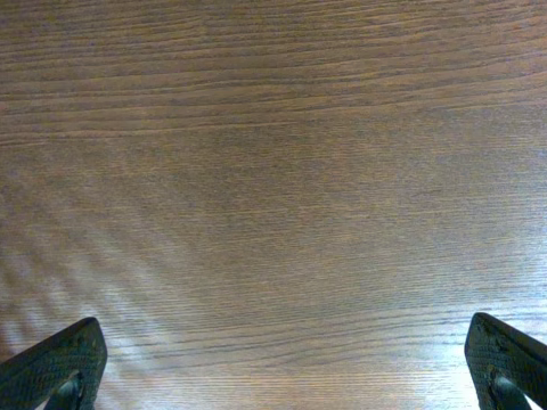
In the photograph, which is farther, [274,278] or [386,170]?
[274,278]

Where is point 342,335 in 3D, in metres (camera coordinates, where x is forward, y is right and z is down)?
(0.254, 0.048, 0.090)

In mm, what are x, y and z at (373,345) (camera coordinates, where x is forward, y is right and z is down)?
(254, 69, 98)

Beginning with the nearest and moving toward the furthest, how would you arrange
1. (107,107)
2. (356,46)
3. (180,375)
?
(356,46) < (107,107) < (180,375)

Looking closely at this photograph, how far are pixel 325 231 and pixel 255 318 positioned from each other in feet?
0.259

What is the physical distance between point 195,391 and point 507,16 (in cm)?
31.6

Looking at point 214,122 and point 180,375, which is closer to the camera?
point 214,122

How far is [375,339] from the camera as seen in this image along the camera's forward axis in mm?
252

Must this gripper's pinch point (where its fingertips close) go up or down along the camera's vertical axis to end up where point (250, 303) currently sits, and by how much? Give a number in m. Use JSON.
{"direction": "down", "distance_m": 0.033}

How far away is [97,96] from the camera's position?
22.7 cm

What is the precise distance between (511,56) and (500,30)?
1.5 cm

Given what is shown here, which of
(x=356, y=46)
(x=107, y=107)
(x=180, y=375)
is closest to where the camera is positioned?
(x=356, y=46)

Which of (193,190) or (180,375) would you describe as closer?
(193,190)

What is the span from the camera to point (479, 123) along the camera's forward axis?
0.689 feet

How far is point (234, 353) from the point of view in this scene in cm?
26.5

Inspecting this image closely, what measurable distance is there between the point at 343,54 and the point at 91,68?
0.148 meters

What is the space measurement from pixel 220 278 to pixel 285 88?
130 mm

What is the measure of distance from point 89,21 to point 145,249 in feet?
0.466

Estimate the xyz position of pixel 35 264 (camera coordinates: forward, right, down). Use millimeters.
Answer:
(261, -164, 42)

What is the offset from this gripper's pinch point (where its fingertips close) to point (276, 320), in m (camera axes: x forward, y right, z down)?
(0.160, -0.001, 0.046)

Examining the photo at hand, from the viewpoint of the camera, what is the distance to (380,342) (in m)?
0.252

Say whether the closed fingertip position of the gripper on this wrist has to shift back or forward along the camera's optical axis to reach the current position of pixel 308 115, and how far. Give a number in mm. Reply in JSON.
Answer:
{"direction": "forward", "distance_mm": 123}

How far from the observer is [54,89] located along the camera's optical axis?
0.228 meters

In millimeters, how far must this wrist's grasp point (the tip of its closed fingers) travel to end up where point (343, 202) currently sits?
145

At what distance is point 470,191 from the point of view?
0.220 metres

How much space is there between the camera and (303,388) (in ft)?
0.880

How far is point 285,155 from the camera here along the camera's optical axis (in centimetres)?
22.5
